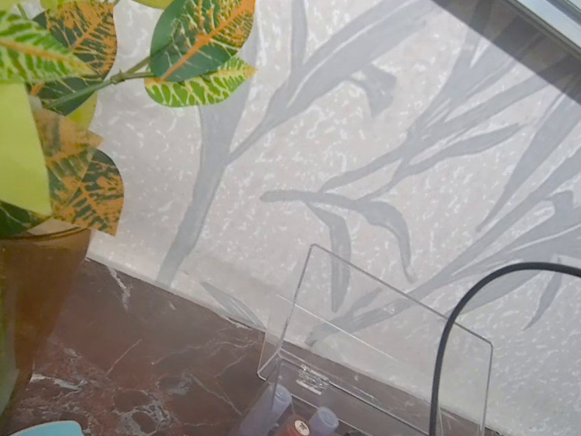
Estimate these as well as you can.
Prompt: 30 cm — is point (545, 238) closer than that to the camera?
Response: no

Prompt: 20 cm — is point (569, 106) closer than that to the camera?
Response: no

Prompt: 30 cm — is point (156, 297) closer than that to the camera?
Response: no

Prompt: 70 cm — is point (110, 391) closer than that to the camera?
Response: yes

